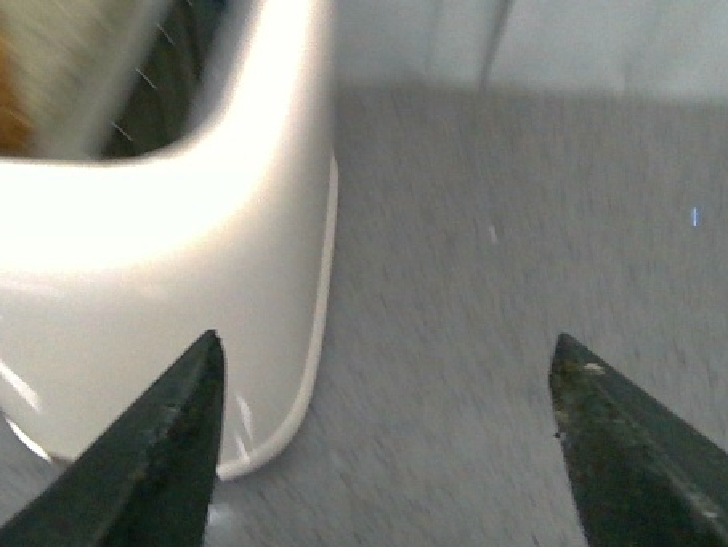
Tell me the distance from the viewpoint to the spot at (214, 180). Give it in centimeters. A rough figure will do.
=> Looks like 17 cm.
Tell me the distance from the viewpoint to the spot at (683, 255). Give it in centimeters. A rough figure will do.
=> Looks like 41 cm.
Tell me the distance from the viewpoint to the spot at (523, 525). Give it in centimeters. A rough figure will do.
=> Looks like 29 cm.
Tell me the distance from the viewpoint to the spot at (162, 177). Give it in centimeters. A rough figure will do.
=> Looks like 17 cm.
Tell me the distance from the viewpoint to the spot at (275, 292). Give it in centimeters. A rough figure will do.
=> Looks like 19 cm.
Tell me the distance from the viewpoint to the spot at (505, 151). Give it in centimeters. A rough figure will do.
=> Looks like 46 cm.
